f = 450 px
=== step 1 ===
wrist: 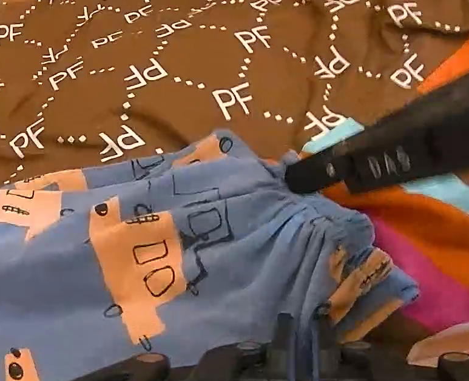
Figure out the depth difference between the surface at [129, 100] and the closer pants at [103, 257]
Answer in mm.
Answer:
115 millimeters
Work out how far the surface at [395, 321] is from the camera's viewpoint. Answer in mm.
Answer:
181 millimeters
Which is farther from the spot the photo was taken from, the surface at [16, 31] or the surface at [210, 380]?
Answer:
the surface at [16, 31]
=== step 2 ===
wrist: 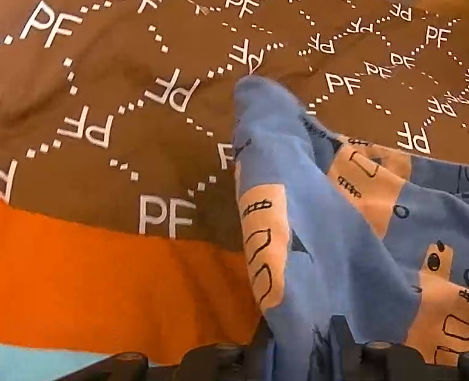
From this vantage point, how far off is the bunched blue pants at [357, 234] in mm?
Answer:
170 millimeters
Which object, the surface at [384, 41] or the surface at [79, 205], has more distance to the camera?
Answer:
the surface at [384, 41]
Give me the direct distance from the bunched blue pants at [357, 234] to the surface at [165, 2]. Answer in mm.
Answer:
231 millimeters
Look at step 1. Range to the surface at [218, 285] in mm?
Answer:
182 millimeters
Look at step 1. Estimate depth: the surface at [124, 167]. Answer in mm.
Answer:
268 millimeters
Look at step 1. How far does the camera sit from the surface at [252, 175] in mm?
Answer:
224 millimeters
